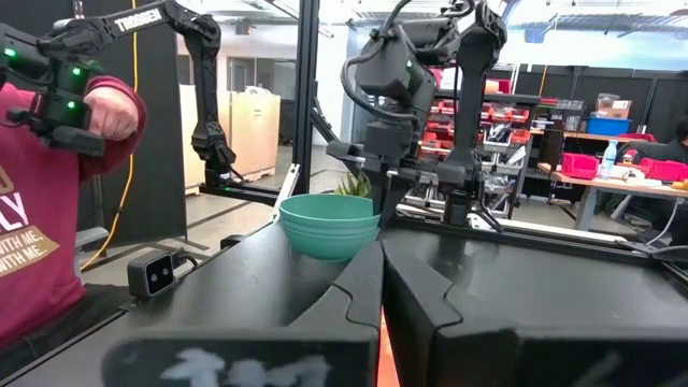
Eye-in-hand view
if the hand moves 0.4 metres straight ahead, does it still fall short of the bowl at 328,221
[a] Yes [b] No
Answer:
[b]
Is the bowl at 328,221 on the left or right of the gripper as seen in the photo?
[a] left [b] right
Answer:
[a]
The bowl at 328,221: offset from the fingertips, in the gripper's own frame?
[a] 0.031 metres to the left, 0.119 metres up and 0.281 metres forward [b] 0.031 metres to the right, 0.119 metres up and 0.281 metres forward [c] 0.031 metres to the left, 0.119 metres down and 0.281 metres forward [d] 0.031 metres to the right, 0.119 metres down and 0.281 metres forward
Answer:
[c]
